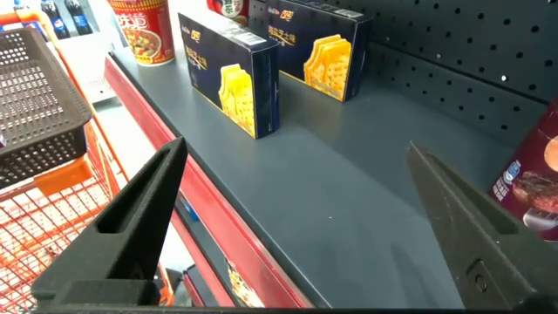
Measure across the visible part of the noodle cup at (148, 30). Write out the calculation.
Actual size ~ 6.8 cm
Edge pixels: (124, 34), (170, 27)
Size in the image = sqrt((170 - 124)**2 + (34 - 27)**2) = 47 px
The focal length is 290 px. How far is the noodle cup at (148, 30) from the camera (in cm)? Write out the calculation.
Distance = focal length * actual size / size in the image = 290 * 6.8 / 47 = 42.0 cm
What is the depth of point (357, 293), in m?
0.19
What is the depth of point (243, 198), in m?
0.25
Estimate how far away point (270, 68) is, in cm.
26.8
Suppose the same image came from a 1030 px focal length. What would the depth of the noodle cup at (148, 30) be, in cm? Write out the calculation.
Distance = focal length * actual size / size in the image = 1030 * 6.8 / 47 = 149.0 cm
